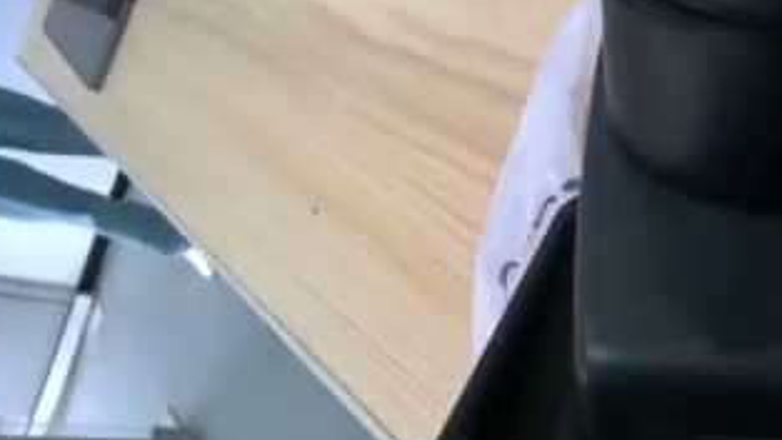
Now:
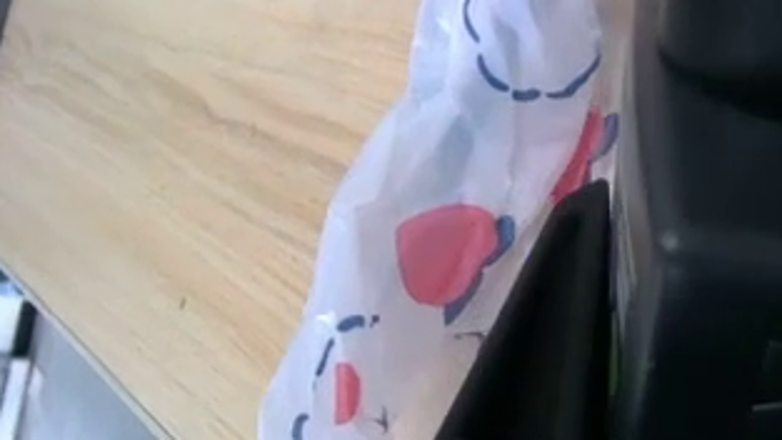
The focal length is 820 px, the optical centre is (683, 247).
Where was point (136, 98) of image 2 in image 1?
[284, 22]
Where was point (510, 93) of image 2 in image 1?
hidden
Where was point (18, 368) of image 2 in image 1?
[82, 303]
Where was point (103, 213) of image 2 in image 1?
[240, 126]
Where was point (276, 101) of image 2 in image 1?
[433, 26]
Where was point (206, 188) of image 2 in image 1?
[351, 105]
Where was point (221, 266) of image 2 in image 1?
[360, 177]
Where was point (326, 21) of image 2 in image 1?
out of view
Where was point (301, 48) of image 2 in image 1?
out of view
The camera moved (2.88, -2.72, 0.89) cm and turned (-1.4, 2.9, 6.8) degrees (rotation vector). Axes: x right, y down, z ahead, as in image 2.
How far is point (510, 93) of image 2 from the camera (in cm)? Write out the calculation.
Match in image 1: hidden, so can't triangulate
Estimated depth ≈ 18.5 cm
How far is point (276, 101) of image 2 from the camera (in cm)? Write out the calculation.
Match in image 1: (433, 26)
Lens distortion: small
Without the rotation = (433, 26) rotated by (1.4, -2.9, -6.8) degrees = (359, 35)
Parallax in x = 359 - 276 = 83 px
Pixels from centre = 359 - 683 = -324 px
Depth = (focal length × move right - pixels from centre × move ahead) / parallax = (820 × 2.88 - (-324) × 0.89) / 83 = (2361.6 - (-288.36)) / 83 = 2649.96 / 83 = 31.9 cm
